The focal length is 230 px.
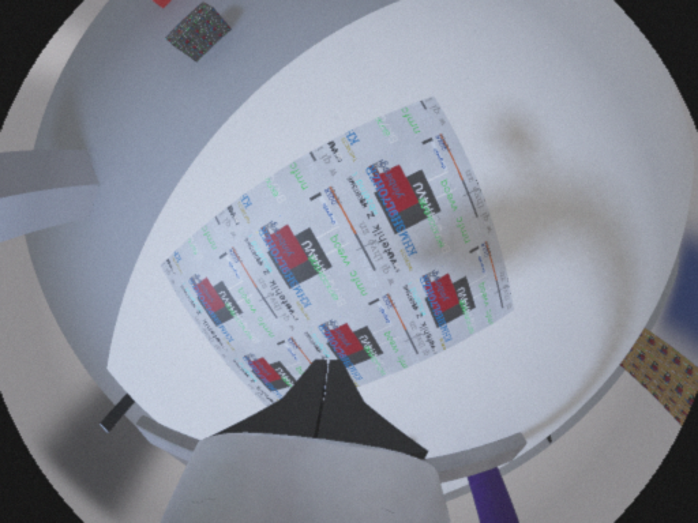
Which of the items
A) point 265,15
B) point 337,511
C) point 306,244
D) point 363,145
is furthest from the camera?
point 265,15

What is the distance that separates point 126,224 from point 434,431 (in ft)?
5.961

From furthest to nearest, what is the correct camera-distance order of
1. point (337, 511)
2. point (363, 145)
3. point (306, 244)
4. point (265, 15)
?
point (265, 15), point (306, 244), point (363, 145), point (337, 511)

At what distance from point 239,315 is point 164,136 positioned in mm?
1370

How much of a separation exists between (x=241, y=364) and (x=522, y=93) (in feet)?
1.286

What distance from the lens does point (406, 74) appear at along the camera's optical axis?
0.447ft

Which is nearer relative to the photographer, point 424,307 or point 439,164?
point 439,164

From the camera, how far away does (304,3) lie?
0.657 meters

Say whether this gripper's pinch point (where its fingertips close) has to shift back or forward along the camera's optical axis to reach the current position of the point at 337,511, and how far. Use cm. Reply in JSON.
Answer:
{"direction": "back", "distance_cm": 8.1}

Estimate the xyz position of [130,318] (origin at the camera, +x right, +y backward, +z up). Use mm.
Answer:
(-296, -206, -76)

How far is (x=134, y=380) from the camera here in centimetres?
24.7

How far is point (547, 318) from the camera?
0.191 metres

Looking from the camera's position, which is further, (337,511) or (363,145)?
(363,145)

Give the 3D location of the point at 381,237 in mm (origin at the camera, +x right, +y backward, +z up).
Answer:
(24, -173, 18)

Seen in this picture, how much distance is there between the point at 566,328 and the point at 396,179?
291 millimetres

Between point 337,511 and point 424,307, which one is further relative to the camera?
point 424,307

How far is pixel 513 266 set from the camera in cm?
17.6

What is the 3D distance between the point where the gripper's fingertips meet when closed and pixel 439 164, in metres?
0.154

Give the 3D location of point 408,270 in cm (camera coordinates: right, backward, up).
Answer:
(4.7, -17.9, -0.7)

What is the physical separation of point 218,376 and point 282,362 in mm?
96

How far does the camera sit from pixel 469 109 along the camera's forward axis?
142 millimetres

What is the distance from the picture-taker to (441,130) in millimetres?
148

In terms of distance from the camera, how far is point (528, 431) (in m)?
0.262

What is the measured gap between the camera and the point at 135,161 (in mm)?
895

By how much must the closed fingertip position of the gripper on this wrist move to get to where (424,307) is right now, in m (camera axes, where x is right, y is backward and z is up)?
(0.074, -0.088, 0.008)

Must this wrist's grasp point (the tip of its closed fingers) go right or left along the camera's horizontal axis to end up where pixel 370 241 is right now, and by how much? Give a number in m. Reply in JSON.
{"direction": "right", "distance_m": 0.025}

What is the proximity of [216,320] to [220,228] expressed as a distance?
9.3 centimetres
